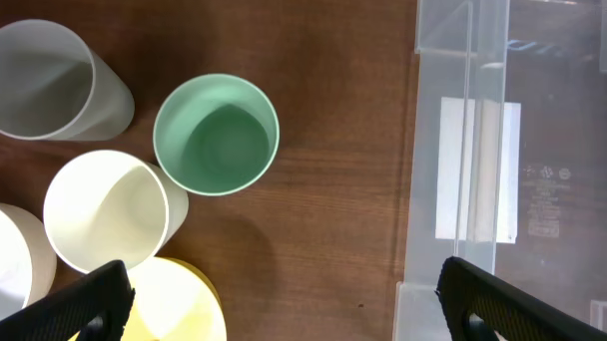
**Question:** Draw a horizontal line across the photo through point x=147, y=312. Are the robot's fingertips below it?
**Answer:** Nope.

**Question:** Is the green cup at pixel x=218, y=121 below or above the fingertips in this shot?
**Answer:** In the shot, the green cup at pixel x=218, y=121 is above the fingertips.

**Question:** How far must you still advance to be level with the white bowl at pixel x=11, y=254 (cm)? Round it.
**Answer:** 14 cm from the fingertips.

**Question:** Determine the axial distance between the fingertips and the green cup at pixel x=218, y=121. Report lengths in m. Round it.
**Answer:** 0.19 m or so.

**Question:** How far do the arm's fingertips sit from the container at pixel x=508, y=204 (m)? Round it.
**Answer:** About 0.27 m.

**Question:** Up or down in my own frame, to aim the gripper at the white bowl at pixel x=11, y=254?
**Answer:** The gripper should go down.

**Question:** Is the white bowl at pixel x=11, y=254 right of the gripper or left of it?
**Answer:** Confirmed: left.

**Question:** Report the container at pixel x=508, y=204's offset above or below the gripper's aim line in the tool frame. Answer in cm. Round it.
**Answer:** Shift 9 cm down.

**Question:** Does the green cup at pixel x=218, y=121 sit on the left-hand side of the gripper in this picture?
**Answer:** Yep

